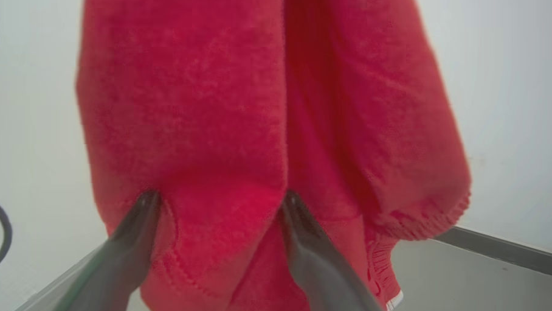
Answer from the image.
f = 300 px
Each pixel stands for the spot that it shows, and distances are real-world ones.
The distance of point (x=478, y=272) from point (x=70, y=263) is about 33.3 inches.
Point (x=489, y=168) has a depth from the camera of 21.2 inches.
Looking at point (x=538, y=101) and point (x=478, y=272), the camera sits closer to point (x=538, y=101).
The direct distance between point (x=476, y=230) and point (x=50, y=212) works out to 33.0 inches.
